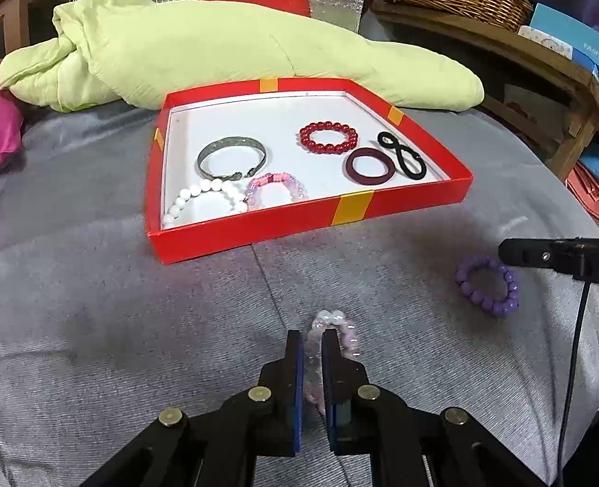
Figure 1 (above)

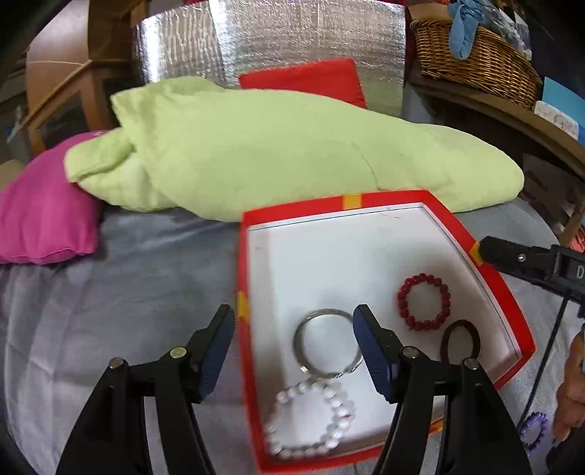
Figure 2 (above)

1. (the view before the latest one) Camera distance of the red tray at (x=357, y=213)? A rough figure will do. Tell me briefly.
Around 201 mm.
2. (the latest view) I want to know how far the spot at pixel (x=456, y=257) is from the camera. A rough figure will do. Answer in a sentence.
I'd estimate 223 mm.
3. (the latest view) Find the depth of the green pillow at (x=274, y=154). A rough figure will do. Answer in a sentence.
I'd estimate 234 mm.
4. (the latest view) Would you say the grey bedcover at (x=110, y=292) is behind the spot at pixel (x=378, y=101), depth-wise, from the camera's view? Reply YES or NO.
NO
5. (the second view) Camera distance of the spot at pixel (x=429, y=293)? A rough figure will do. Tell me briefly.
Approximately 193 mm.
